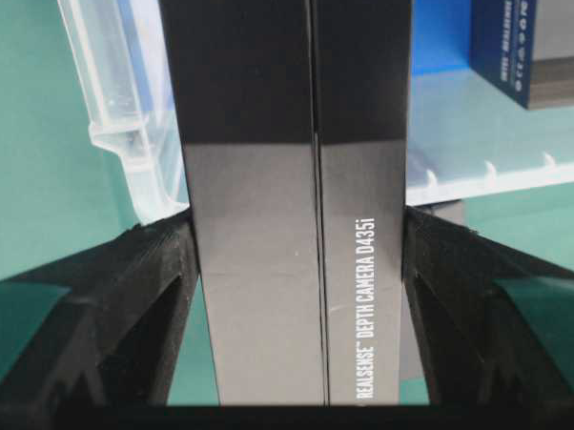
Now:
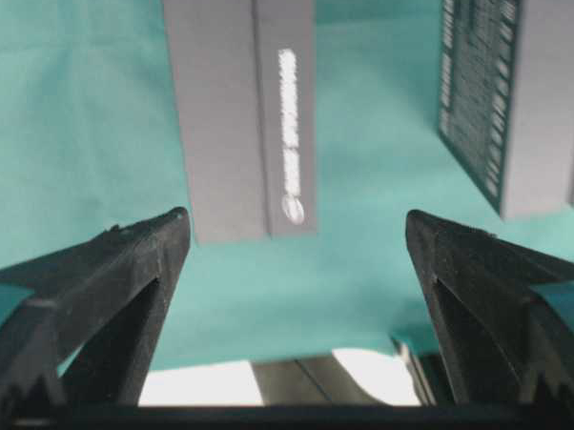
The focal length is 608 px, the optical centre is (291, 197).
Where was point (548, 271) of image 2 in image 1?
on the gripper
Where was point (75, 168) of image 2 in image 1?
hidden
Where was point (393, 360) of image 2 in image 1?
out of view
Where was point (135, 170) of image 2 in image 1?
hidden
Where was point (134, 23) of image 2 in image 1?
hidden
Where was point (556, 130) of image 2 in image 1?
hidden
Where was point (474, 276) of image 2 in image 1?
on the gripper
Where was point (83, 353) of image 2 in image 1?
on the gripper
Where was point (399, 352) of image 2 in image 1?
out of view
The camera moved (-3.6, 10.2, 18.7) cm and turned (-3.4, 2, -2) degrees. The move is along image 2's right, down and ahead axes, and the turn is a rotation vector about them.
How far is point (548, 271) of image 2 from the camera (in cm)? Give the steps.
In image 1: it moves with the camera, so can't triangulate
Estimated depth ≈ 11.0 cm
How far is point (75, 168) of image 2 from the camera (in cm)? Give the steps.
In image 1: hidden, so can't triangulate
Estimated depth ≈ 33.1 cm
